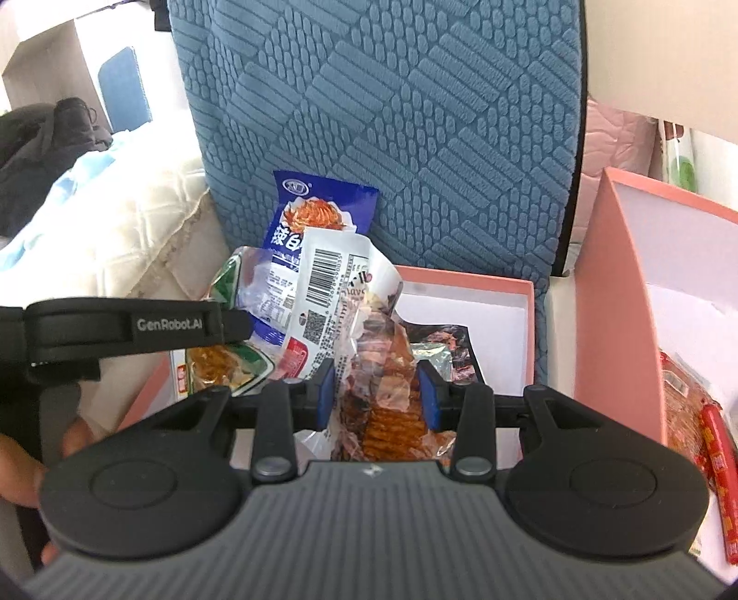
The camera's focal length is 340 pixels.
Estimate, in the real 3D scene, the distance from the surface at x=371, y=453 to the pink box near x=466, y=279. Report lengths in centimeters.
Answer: about 21.8 centimeters
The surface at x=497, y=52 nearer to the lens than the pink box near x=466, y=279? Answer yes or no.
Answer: yes
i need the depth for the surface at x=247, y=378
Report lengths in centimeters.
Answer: about 18.6 centimeters
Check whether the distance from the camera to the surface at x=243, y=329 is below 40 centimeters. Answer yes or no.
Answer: yes
